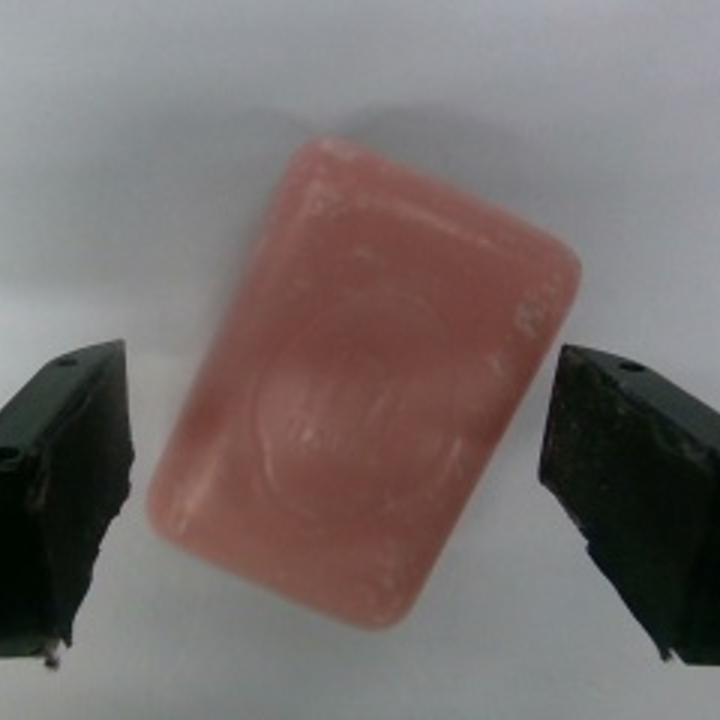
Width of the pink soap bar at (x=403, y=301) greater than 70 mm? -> no
